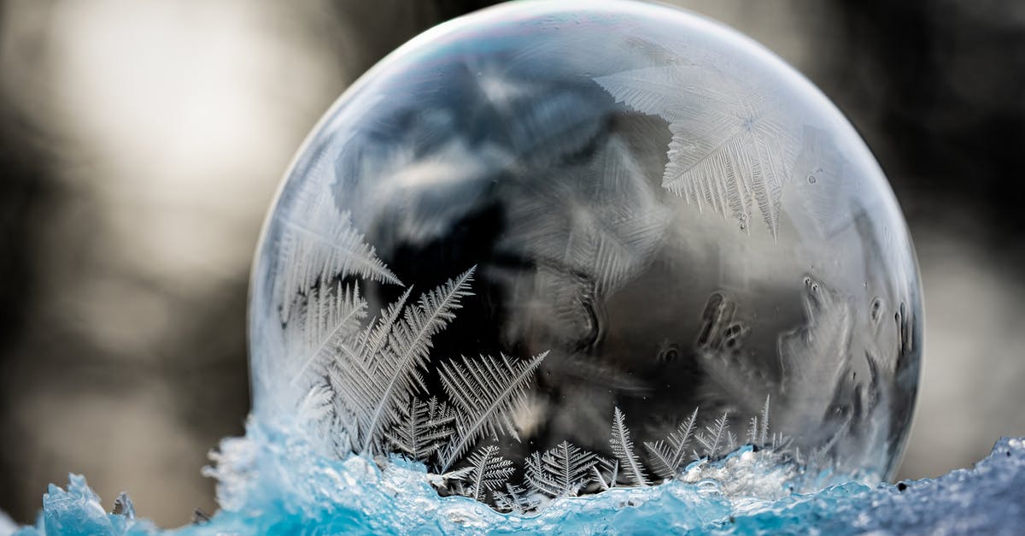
> Depth to the surface at <553, 95>, please.
12.3 cm
> what is distance of the fern-shaped ice crystal @ <714, 138> to the camera
12.2 cm
> Camera distance of the surface at <393, 185>?
12.5 cm
> How far is the surface at <426, 289> from me, looking through this camera?
11.9 cm
> how far is the fern-shaped ice crystal @ <714, 138> from the surface at <808, 118> in real life
1.1 cm
